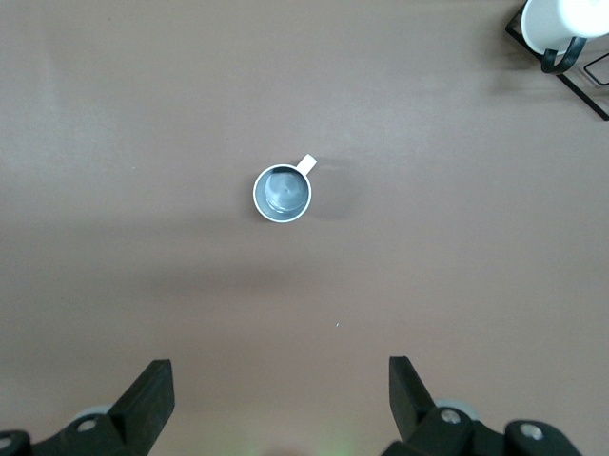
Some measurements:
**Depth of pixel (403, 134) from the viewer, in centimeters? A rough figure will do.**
60 centimeters

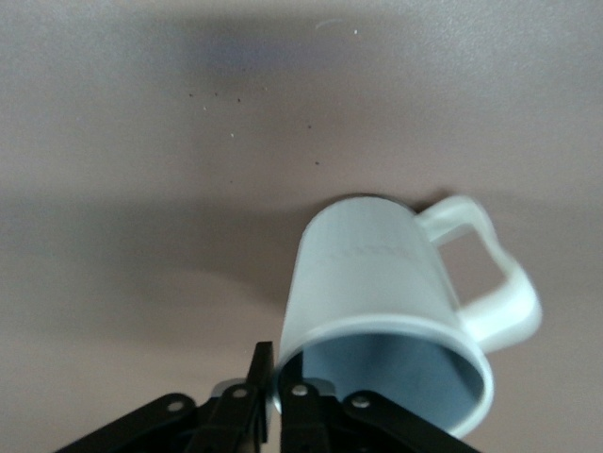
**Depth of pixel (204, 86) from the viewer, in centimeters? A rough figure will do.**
19 centimeters

